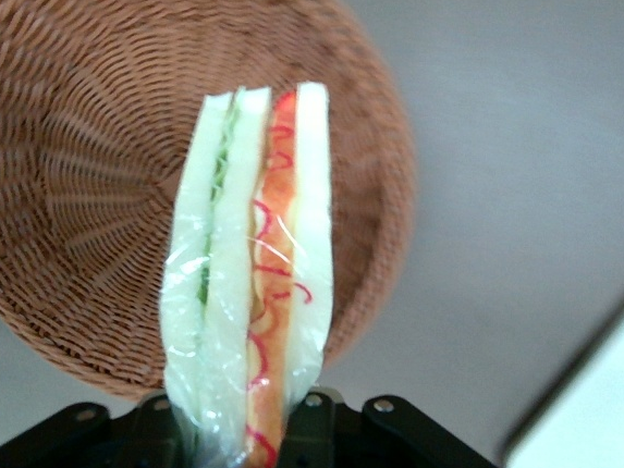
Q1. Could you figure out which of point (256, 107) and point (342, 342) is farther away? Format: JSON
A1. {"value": "point (342, 342)"}

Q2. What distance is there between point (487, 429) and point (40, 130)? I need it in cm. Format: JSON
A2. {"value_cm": 40.8}

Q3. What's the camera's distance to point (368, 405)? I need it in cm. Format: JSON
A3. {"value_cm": 11.5}

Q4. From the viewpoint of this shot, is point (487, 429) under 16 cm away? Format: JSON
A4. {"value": false}

